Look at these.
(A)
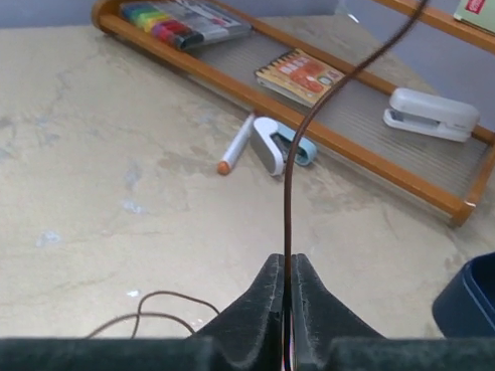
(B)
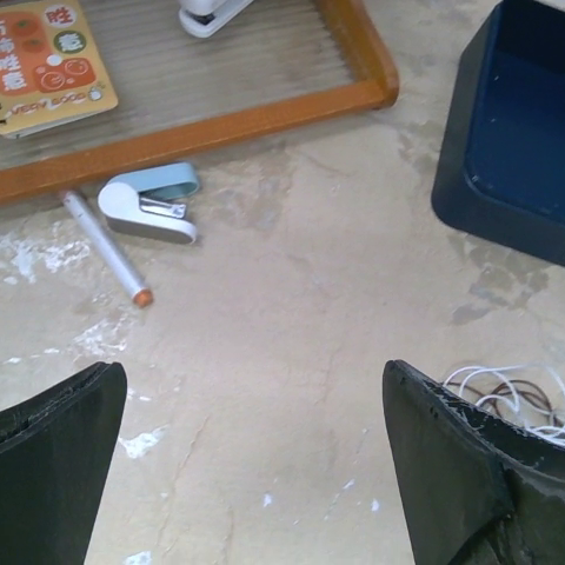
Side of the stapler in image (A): right.
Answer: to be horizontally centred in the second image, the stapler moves right.
